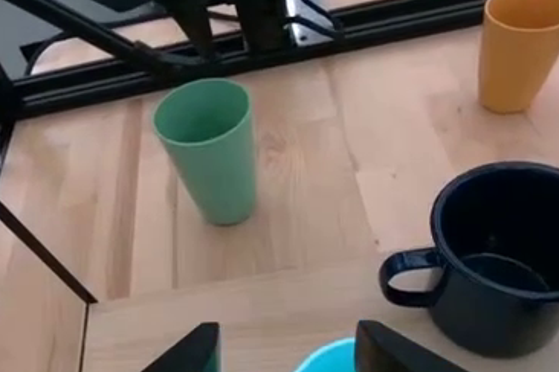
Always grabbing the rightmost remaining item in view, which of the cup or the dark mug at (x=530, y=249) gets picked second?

the cup

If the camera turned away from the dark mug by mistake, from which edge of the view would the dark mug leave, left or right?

right

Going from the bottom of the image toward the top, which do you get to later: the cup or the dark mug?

the cup

